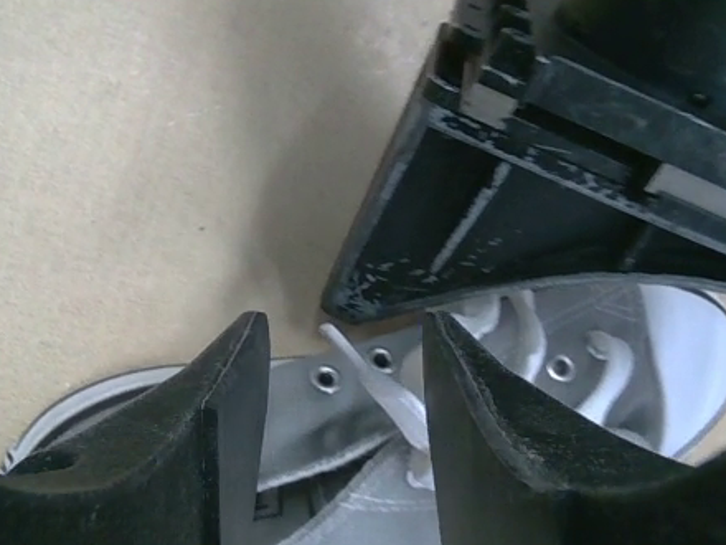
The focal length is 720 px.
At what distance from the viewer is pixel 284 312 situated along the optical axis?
0.23 metres

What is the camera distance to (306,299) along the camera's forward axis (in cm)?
23.1

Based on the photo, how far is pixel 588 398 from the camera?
0.683 ft

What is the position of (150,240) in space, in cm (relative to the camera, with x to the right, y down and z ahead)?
(-6.2, -0.9, 20.9)

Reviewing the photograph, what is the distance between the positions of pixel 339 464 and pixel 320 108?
11.5 centimetres

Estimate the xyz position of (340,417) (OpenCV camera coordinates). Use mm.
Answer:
(-6, 36, 182)

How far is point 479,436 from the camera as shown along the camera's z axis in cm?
8.5

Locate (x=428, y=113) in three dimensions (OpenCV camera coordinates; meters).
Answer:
(0.014, -0.035, 0.155)

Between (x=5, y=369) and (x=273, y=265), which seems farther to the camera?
(x=273, y=265)

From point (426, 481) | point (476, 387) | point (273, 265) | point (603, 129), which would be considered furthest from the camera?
point (273, 265)

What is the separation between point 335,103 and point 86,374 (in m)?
0.11

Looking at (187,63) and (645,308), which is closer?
(187,63)

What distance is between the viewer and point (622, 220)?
17.2 centimetres

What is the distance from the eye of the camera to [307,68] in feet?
0.75

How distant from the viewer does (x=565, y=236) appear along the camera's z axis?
0.18 metres

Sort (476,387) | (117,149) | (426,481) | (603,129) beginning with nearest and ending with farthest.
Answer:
(476,387) → (603,129) → (426,481) → (117,149)

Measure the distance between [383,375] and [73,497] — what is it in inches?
5.56

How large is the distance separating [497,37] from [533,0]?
3.2 cm

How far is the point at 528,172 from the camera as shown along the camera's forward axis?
0.17 metres

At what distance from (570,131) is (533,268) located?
0.04 meters

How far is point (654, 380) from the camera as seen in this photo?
23.8cm

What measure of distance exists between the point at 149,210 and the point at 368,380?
83 mm

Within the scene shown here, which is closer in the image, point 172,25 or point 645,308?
point 172,25
